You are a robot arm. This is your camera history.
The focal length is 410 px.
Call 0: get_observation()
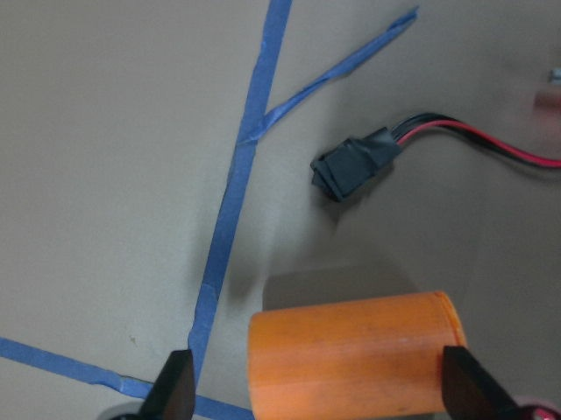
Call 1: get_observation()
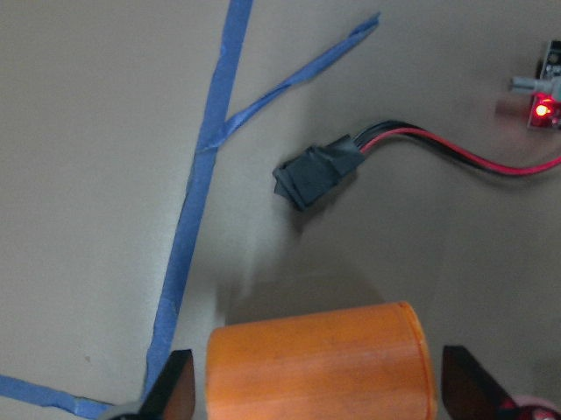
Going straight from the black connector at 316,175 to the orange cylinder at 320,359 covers 7 centimeters.
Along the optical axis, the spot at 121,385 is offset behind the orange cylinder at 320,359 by 4 centimeters.
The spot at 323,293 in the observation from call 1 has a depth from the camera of 18 centimeters.
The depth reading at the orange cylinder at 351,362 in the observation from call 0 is 15 centimeters.
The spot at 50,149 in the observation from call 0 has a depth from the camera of 20 centimeters.
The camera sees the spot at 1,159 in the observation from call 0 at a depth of 20 centimeters.
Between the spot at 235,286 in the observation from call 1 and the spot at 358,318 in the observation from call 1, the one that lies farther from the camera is the spot at 235,286 in the observation from call 1.
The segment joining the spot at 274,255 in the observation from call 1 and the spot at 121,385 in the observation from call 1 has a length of 9 centimeters.
